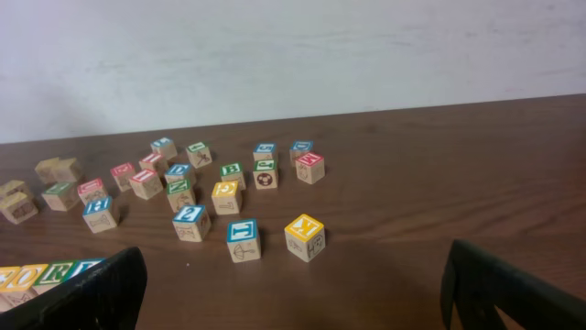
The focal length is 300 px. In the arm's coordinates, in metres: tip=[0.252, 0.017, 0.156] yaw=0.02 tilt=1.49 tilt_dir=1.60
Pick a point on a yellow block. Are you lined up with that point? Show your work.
Yellow block: at (306, 225)
Spot straight below the gripper: below the picture
Offset right in the picture ≈ 0.000 m
Offset up in the picture ≈ 0.167 m
Picture right, in the arm's axes = (cos(yaw), sin(yaw)) = (cos(0.02), sin(0.02)) = (1.000, 0.020)
Picture up, in the arm's axes = (-sin(yaw), cos(yaw)) = (-0.020, 1.000)
Move = offset right × picture right + offset up × picture up = 0.000 × (1.000, 0.020) + 0.167 × (-0.020, 1.000) = (-0.003, 0.167) m
New position = tip + move = (0.252, 0.017) + (-0.003, 0.167) = (0.249, 0.184) m
Length of the move = √((-0.003)² + 0.167²) = 0.167 m
Lined up (within 0.02 m)? 0.167 ≥ 0.02, so no
